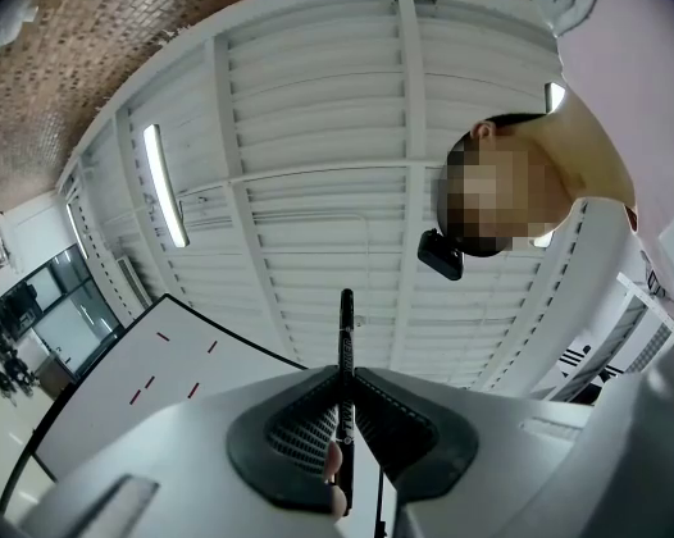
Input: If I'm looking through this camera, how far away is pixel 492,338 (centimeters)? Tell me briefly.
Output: Pixel 492,338 appears at a camera distance of 210.3 centimeters.
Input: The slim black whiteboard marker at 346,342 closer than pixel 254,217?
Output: Yep
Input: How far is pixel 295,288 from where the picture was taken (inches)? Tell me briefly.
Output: Pixel 295,288 appears at a camera distance of 86.2 inches.
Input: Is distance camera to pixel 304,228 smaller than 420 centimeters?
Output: Yep
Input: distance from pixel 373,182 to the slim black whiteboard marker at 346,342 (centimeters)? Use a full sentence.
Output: A straight line from pixel 373,182 to the slim black whiteboard marker at 346,342 would be 160.0 centimeters long.
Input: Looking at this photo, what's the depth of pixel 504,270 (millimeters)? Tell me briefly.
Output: The z-distance from the camera to pixel 504,270 is 1638 millimeters.
